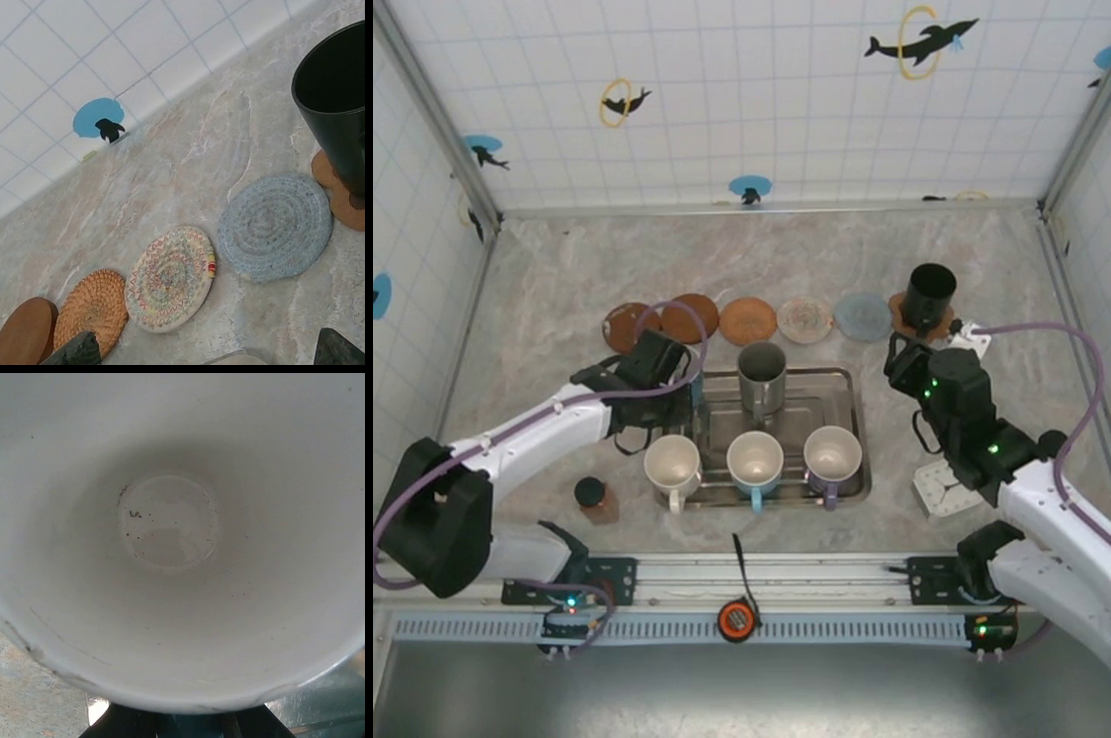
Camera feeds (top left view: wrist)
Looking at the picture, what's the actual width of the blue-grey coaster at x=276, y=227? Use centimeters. Approximately 10.5 cm
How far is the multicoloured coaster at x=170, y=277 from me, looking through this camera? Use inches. Approximately 14.4 in
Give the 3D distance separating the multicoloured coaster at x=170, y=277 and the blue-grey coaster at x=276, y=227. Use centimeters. Approximately 11.2 cm
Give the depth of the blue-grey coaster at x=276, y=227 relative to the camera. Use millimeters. Approximately 325 mm
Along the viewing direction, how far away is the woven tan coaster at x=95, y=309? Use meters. Approximately 0.408 m
